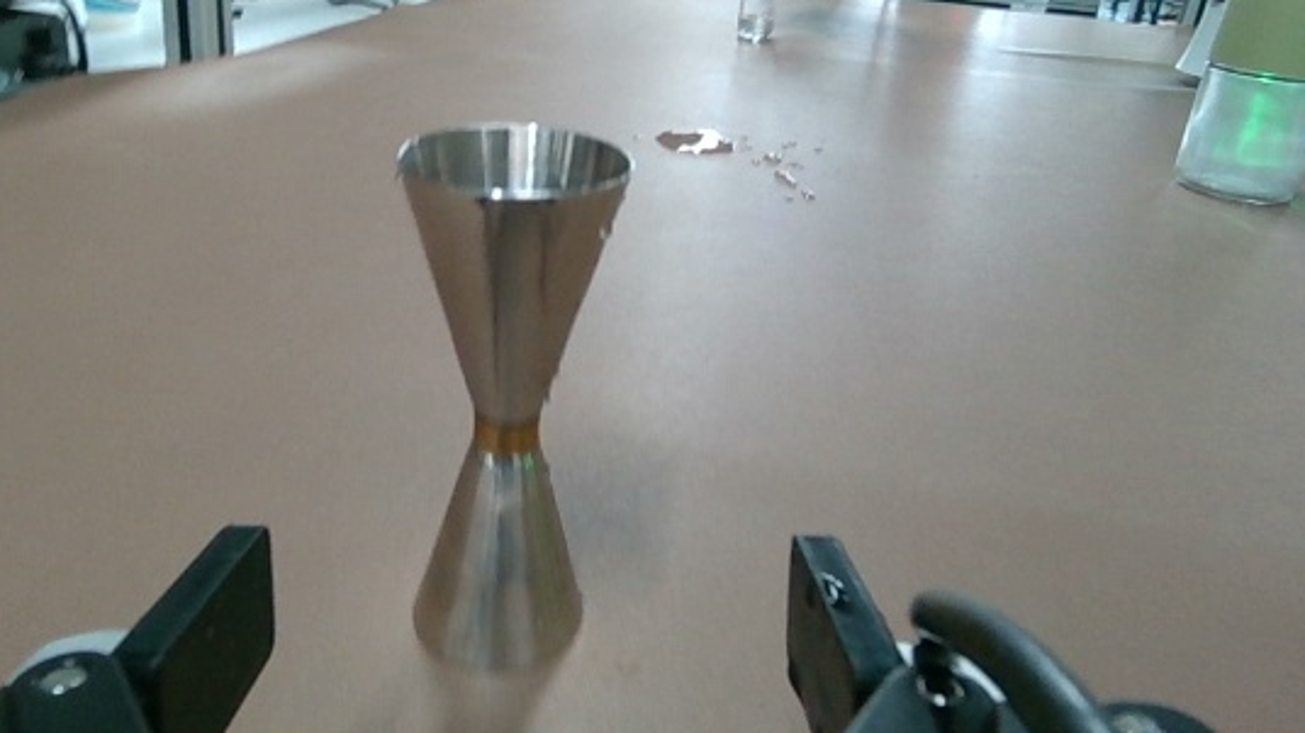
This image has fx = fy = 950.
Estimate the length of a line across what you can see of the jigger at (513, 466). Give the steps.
Real size ≈ 12.5 cm
Edges: (513, 125), (513, 666)
Size in pixels = 666 − 125 = 541 px
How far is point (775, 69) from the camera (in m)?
0.973
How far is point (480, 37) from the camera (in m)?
1.024
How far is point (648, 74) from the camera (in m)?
0.897
